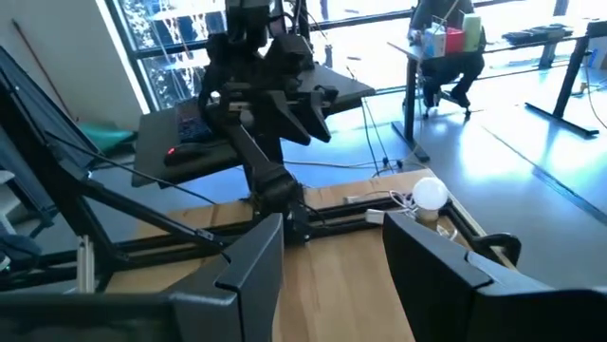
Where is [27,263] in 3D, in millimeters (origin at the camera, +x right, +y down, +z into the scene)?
(-610, 201, 657)

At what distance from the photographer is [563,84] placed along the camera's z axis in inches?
102.22

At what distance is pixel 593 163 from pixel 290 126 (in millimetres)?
2693

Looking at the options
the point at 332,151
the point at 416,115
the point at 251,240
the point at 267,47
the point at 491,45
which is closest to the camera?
the point at 251,240

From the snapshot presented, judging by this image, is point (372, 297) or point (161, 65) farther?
point (161, 65)

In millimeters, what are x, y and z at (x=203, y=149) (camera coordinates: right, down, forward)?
(-312, -61, 904)

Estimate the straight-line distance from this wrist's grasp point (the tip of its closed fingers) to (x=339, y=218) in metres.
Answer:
0.58

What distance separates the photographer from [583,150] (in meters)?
2.31

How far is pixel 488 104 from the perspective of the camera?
3168mm

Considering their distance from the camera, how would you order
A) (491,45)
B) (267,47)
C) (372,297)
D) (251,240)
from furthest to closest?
(491,45)
(372,297)
(267,47)
(251,240)

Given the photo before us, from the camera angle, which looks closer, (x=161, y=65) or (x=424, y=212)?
(x=424, y=212)

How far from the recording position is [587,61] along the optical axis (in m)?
3.51

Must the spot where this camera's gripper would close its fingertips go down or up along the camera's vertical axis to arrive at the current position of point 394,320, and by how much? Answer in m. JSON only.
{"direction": "down", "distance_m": 0.218}

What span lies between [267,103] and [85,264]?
0.49 meters

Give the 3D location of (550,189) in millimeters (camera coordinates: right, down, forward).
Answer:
(1579, 125, 1994)

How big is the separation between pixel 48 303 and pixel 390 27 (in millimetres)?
3781

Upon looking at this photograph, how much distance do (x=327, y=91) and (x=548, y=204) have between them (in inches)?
81.11

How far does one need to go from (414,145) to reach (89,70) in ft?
10.35

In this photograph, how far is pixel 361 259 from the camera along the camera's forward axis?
59.4cm

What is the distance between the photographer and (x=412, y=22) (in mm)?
2501

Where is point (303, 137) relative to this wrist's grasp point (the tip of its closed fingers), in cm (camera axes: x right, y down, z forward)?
(-1.7, -5.9, 26.6)

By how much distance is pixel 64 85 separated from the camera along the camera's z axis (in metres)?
2.96

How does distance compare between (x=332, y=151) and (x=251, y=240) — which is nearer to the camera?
(x=251, y=240)

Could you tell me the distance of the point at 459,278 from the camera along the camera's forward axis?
0.06 m

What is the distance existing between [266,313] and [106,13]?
3679mm

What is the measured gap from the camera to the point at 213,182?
0.92 m

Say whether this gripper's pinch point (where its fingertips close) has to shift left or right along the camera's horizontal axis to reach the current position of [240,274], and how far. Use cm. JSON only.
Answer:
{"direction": "left", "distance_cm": 2.5}
